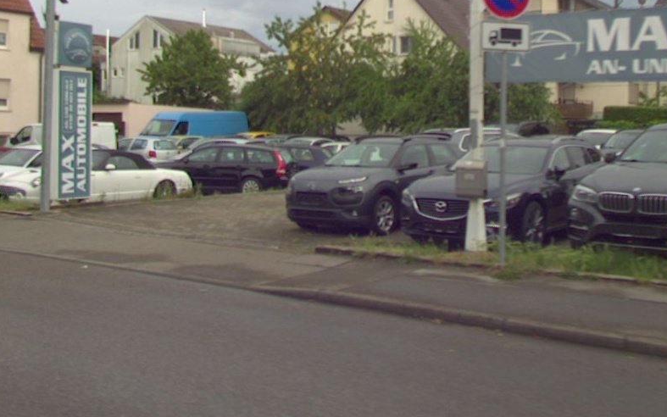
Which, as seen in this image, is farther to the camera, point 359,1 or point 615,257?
point 359,1

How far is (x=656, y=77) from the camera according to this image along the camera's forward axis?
29.8 ft

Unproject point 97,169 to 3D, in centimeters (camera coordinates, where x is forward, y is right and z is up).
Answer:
(1790, -502, 80)

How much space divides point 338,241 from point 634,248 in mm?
4551

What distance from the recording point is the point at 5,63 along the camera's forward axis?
1579 inches

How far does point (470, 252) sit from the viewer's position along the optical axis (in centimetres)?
1034

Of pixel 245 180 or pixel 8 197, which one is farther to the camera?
pixel 245 180

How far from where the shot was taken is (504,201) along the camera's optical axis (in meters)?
10.9

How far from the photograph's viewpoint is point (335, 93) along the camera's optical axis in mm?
36100

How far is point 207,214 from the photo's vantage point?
16546 millimetres

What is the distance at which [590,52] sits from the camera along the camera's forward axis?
31.0 ft

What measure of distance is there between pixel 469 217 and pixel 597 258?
188cm

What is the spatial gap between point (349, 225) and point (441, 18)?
1235 inches

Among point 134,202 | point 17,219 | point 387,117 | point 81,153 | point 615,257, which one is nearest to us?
point 615,257

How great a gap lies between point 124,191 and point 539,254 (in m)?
11.2

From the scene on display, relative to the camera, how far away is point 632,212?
9236 mm

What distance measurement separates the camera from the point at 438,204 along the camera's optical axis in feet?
37.1

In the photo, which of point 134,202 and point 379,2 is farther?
point 379,2

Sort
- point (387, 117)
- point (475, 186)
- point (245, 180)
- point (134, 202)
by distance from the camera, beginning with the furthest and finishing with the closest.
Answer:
point (387, 117) > point (245, 180) > point (134, 202) > point (475, 186)

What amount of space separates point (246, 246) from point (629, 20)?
19.4 feet

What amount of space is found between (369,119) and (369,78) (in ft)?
6.03

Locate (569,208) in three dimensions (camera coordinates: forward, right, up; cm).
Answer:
(949, 263, 1)

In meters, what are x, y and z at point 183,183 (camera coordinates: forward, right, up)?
(20.08, -3.56, 0.59)
